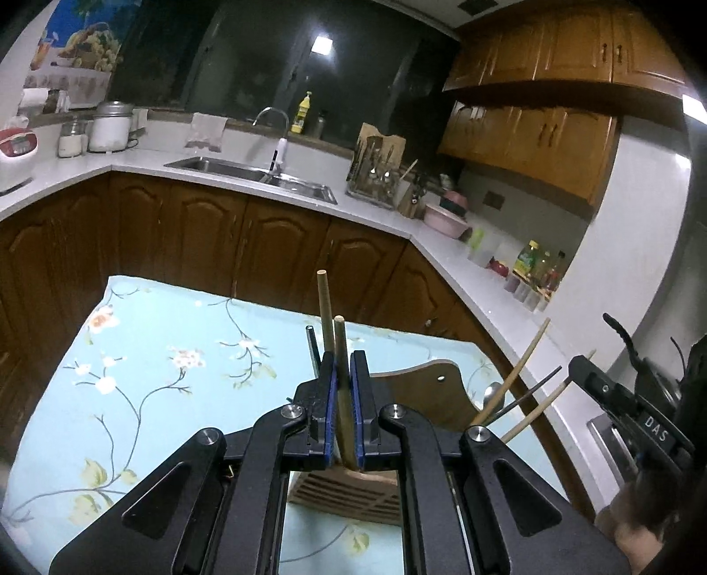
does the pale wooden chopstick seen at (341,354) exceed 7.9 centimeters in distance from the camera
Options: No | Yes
Yes
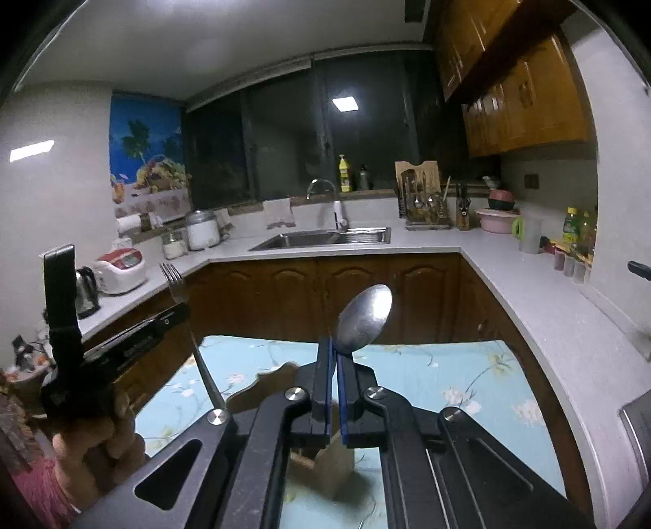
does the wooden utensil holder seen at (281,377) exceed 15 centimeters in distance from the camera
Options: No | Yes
Yes
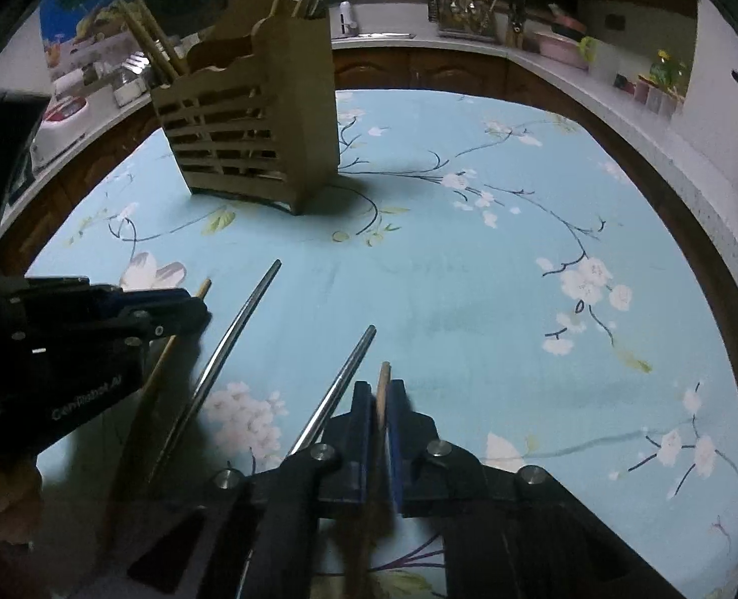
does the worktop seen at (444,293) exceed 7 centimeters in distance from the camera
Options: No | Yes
Yes
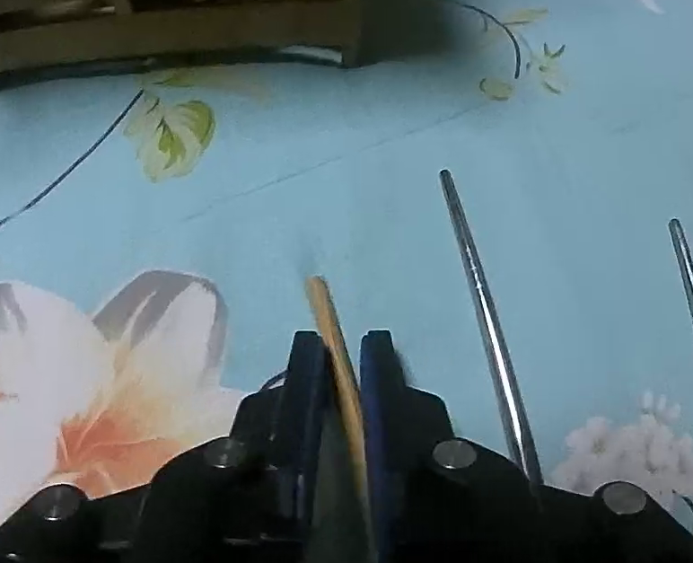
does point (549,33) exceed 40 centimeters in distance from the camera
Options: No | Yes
No
